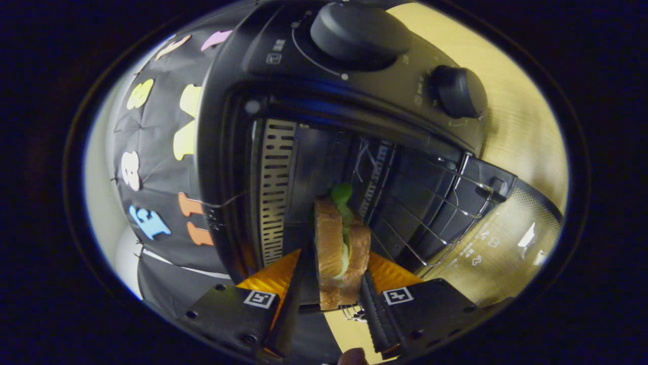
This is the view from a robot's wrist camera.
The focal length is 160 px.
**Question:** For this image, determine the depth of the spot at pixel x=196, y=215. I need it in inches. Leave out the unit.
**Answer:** 21.6

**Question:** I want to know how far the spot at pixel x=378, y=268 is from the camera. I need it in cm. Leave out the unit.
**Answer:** 9.8

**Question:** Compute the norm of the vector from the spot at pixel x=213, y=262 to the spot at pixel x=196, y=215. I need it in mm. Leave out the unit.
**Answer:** 345

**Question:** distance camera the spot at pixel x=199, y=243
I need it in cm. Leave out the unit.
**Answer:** 59.0

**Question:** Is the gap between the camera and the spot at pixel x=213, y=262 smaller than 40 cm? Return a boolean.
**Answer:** False

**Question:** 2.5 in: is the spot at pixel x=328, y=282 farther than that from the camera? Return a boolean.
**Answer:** True

